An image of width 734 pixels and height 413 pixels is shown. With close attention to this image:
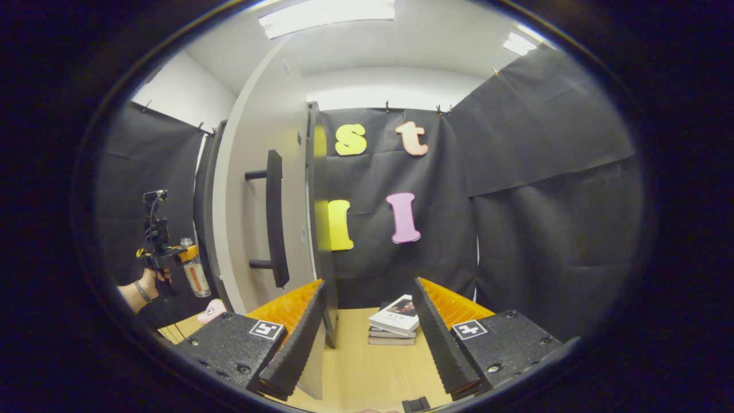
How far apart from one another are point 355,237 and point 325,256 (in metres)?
0.330

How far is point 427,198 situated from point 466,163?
1.047 feet

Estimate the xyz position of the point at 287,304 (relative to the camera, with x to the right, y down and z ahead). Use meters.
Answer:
(-0.055, 0.073, 0.101)

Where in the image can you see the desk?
(373, 373)

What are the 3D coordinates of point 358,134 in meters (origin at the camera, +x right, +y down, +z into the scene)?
(-0.056, -0.511, 0.998)

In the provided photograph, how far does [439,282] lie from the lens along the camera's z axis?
86.9 centimetres

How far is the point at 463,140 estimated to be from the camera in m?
0.871

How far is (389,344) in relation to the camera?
48.2 cm

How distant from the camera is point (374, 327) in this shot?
52.3 centimetres

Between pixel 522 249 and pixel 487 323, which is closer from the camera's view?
pixel 487 323

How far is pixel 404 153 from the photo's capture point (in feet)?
3.208

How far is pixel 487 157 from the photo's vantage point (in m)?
0.718

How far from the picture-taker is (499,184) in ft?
2.181

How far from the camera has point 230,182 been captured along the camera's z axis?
0.123 meters

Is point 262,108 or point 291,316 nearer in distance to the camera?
point 291,316

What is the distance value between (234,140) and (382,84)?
1.378m

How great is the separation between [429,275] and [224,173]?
981 millimetres

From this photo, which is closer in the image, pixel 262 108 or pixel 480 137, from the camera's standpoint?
pixel 262 108
